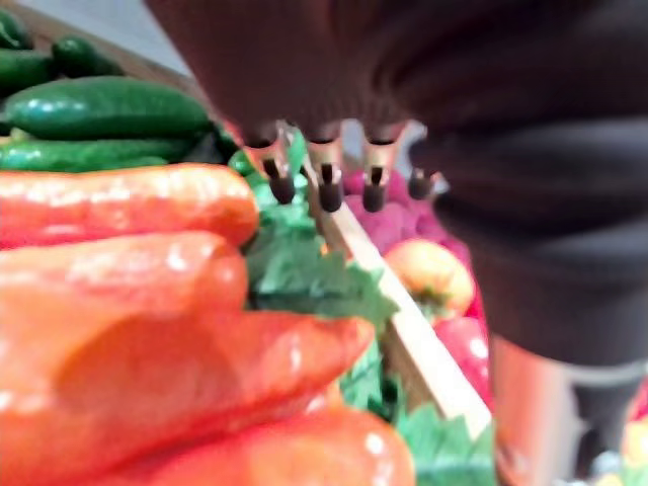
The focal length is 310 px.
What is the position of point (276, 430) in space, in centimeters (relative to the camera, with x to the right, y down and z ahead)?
(-1.4, 4.4, 7.6)

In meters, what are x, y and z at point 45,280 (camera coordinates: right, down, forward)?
(-0.061, 0.006, 0.065)

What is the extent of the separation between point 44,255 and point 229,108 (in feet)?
0.189

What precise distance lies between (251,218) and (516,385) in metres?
0.100

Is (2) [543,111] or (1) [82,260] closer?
(2) [543,111]

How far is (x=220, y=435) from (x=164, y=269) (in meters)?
0.042

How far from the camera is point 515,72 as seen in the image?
4.3cm

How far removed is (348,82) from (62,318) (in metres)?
0.080

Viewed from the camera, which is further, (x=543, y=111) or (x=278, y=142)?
(x=278, y=142)

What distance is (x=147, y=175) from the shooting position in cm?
10.6

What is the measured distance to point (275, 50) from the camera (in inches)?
2.62

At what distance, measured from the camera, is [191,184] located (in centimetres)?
10.9

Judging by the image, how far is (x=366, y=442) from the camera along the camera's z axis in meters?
0.076

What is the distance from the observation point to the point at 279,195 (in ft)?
0.506

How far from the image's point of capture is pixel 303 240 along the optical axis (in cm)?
14.2

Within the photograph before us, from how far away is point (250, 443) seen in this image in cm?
7.2

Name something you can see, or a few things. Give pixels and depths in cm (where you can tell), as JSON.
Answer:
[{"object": "carrots", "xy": [130, 307], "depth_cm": 7.0}, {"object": "wooden divider", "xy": [409, 339]}, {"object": "green carrot leaves", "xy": [303, 274], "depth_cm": 13.0}]

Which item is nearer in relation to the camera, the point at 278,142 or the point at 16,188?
the point at 16,188
